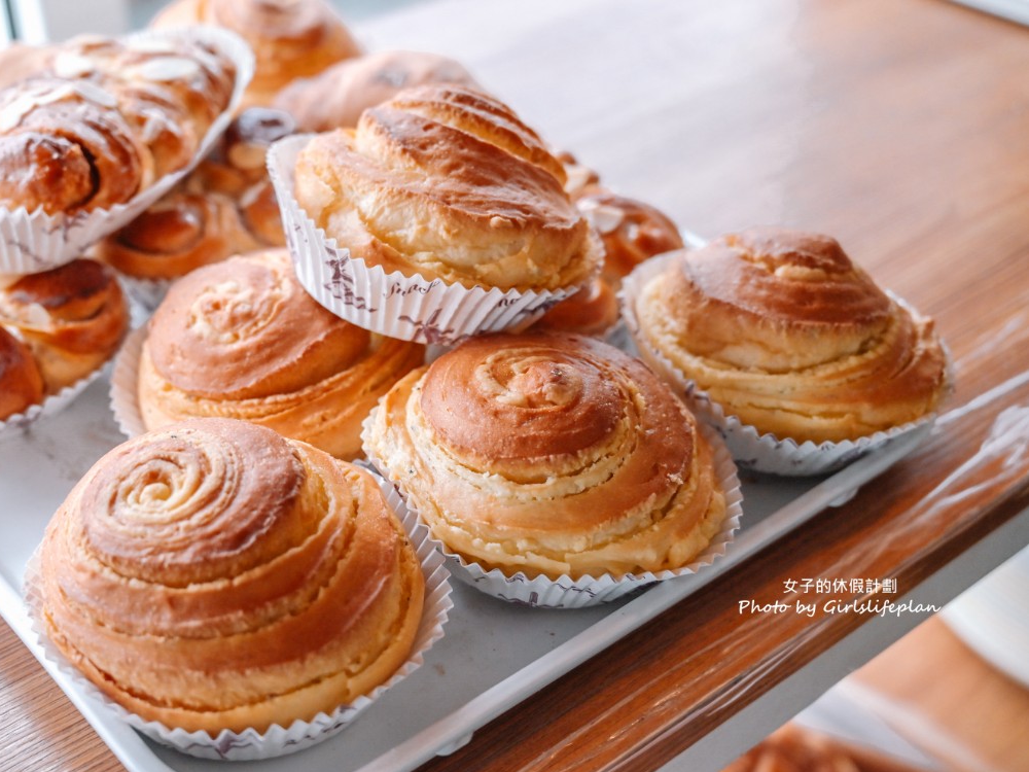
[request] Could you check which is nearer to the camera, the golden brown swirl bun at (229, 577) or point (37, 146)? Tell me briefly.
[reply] The golden brown swirl bun at (229, 577), it seems.
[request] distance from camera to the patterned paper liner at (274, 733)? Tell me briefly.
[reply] 389 millimetres, roughly.
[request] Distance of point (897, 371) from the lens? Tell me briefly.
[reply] 490 millimetres.
